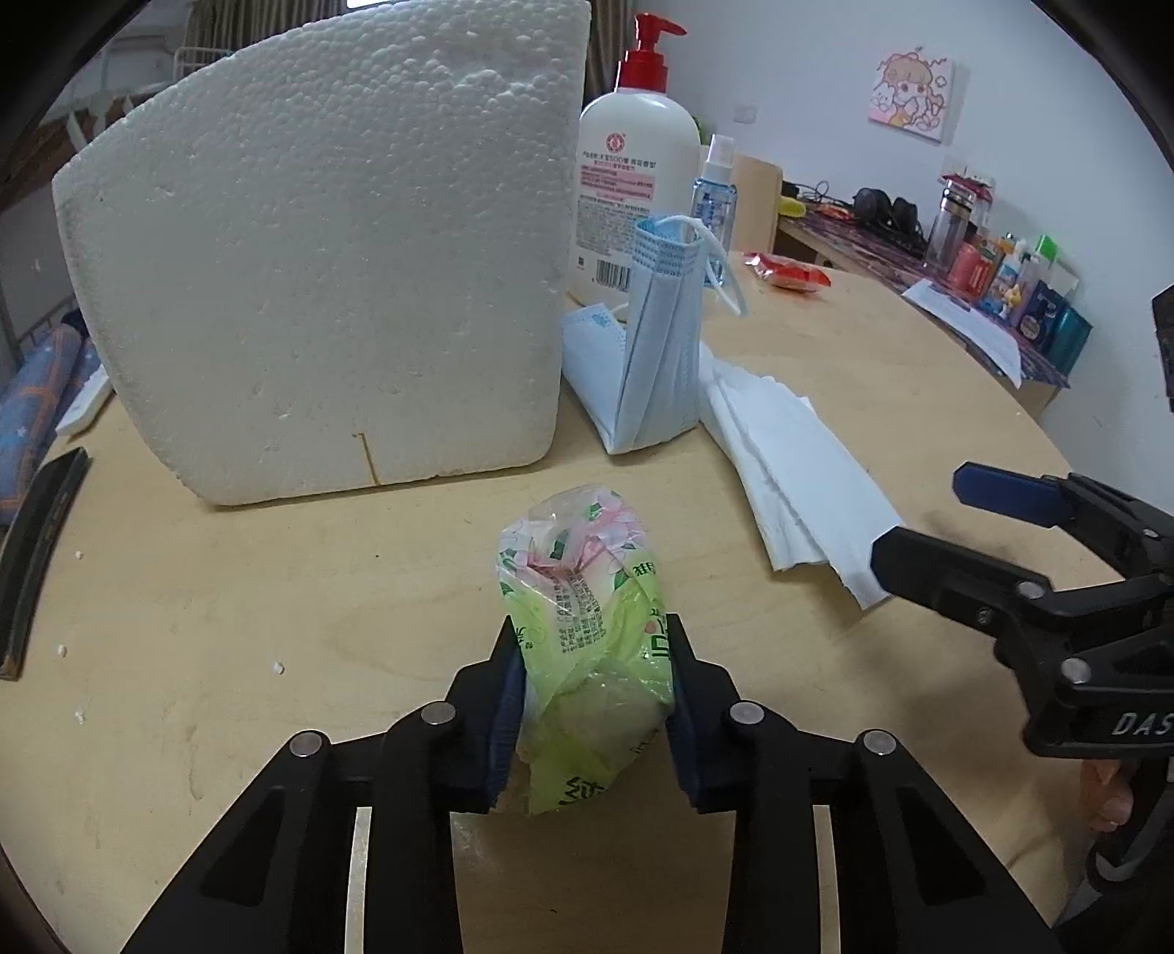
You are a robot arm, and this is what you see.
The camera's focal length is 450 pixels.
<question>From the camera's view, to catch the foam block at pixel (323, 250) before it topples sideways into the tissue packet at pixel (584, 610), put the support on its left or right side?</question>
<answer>Right.</answer>
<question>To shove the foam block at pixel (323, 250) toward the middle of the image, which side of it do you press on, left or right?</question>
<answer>Left.</answer>
